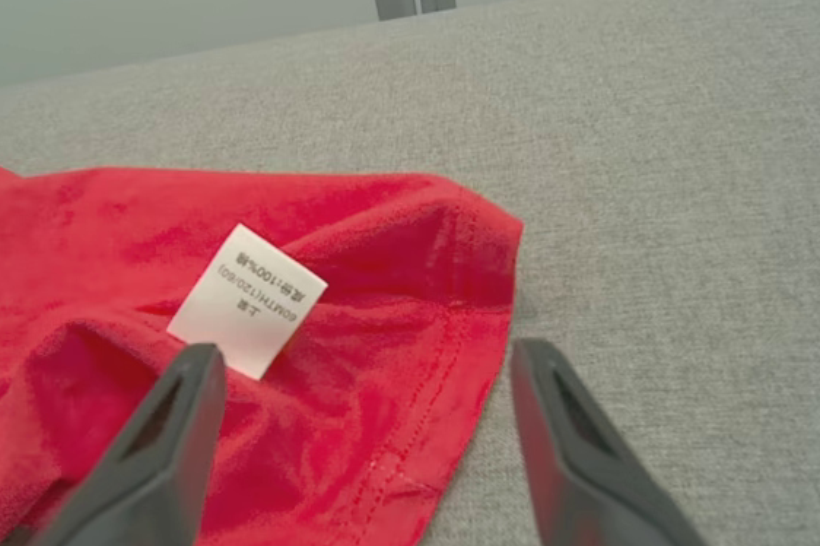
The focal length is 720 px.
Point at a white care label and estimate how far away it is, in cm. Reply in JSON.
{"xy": [254, 295], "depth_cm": 17.0}
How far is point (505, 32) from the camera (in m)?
0.336
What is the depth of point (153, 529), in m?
0.082
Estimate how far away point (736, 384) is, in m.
0.170
